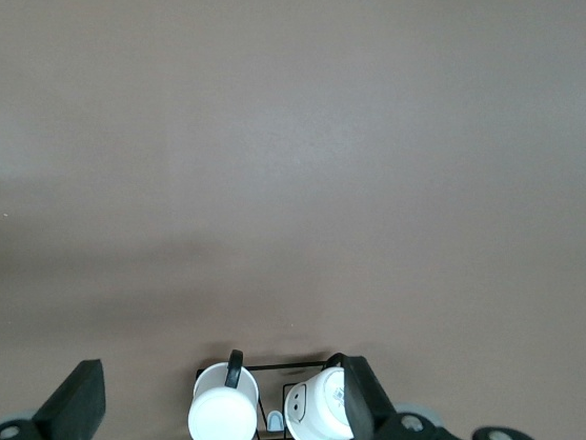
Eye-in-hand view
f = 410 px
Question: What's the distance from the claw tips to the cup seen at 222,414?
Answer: 14.9 inches

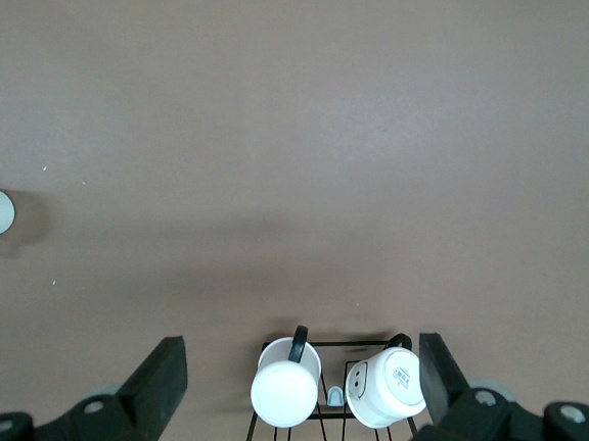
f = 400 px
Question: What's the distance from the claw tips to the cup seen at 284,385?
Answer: 14.9 inches

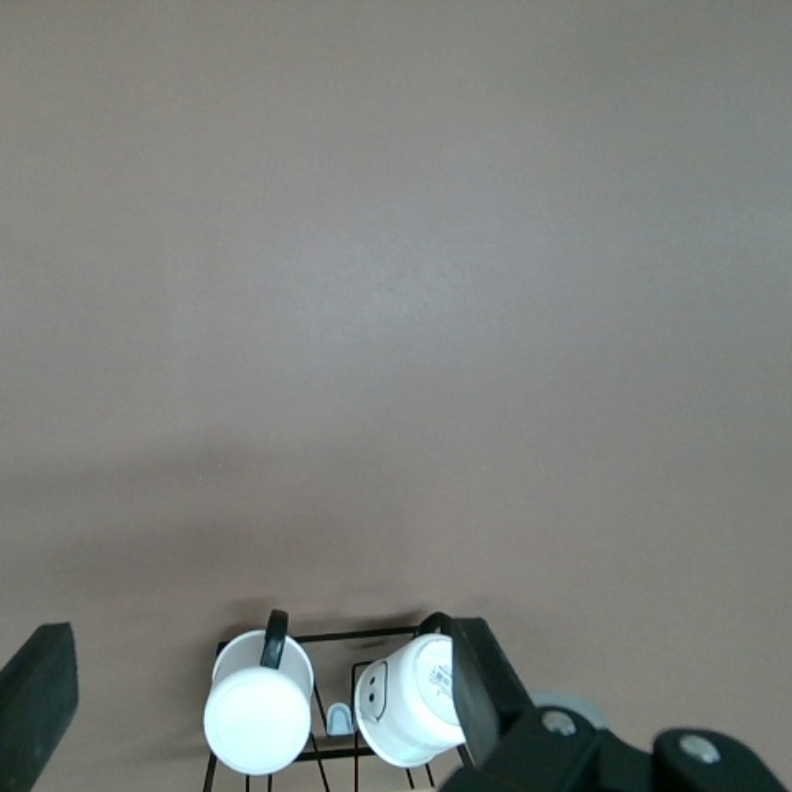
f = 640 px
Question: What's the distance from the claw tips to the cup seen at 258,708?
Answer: 15.1 inches

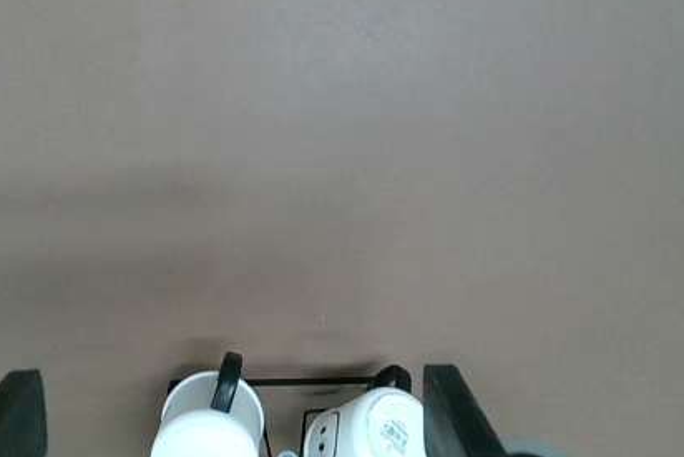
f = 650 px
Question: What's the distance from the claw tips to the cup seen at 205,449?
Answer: 14.9 inches

